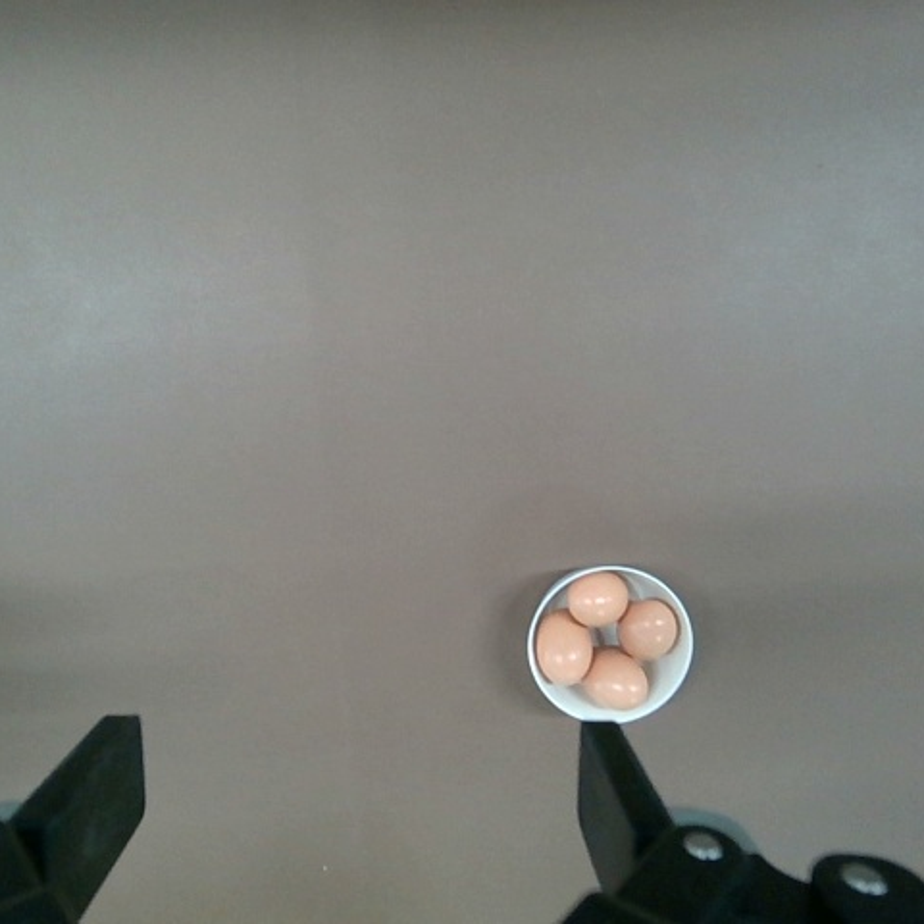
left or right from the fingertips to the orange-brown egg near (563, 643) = Right
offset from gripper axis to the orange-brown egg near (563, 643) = Right by 12 centimeters, down by 11 centimeters
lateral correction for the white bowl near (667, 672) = Right by 20 centimeters
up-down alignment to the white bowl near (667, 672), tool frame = Down by 14 centimeters
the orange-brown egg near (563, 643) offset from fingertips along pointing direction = 36 centimeters
